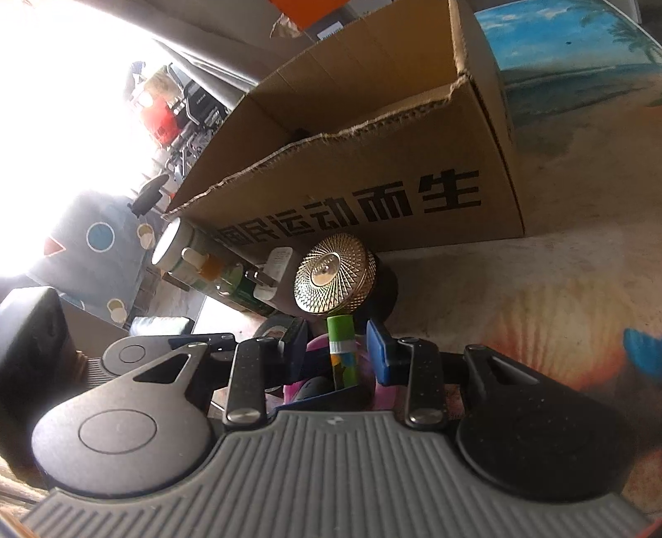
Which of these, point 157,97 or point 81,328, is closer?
point 81,328

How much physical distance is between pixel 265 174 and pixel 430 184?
0.308 feet

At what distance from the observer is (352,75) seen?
319mm

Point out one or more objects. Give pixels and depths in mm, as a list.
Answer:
- beach-print cover (579, 248): 138 mm

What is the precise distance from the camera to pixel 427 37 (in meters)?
0.247

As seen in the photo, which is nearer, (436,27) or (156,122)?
(436,27)

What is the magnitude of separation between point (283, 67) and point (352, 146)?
0.276m

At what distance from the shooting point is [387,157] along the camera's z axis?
14.0 centimetres

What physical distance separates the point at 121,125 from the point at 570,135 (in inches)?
103.90

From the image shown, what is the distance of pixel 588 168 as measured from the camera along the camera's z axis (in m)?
0.151

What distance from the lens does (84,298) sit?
5.487 ft

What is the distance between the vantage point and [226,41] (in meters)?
1.063

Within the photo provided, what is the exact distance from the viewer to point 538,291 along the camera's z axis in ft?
0.475

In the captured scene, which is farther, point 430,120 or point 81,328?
point 81,328

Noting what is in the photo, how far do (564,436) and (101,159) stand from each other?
2.606 metres

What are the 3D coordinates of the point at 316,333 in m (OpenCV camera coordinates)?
(-0.015, 0.061, 0.233)

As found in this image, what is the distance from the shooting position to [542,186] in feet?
0.563

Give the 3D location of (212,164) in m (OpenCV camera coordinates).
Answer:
(-0.149, -0.106, 0.341)
